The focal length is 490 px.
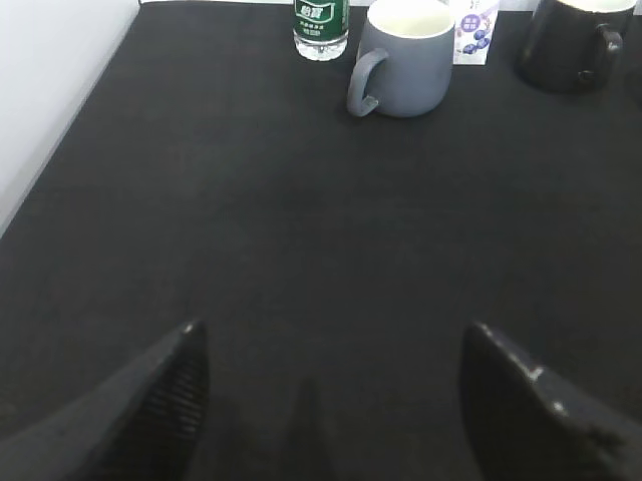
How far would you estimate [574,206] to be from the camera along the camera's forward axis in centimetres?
39.2

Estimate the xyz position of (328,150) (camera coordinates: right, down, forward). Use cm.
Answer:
(0.6, -6.5, 43.7)

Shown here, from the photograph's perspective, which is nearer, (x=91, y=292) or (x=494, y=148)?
(x=91, y=292)

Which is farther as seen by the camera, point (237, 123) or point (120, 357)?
point (237, 123)

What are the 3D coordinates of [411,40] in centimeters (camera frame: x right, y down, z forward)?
(7.6, -15.3, 41.4)

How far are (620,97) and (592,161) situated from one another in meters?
0.114

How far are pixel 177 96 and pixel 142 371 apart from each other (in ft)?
1.473

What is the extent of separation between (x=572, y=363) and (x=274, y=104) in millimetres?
335

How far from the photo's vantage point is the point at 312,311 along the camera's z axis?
0.328m

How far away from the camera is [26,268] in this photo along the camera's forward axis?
1.154 feet

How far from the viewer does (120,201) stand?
39.5cm

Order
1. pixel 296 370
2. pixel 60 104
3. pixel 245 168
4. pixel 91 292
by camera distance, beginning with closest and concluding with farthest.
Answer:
1. pixel 296 370
2. pixel 91 292
3. pixel 245 168
4. pixel 60 104

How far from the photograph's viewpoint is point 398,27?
0.463 meters

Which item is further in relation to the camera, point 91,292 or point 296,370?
point 91,292

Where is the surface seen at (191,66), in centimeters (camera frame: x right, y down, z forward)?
(-13.9, -16.7, 52.8)

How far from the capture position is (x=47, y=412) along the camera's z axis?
0.932ft

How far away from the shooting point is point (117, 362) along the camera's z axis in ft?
0.999

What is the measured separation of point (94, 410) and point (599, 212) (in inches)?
15.90

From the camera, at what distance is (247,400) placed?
0.948ft

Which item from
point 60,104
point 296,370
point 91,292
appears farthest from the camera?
point 60,104

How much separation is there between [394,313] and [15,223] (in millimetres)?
292

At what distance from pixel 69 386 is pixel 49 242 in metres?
0.122

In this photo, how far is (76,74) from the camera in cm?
51.5
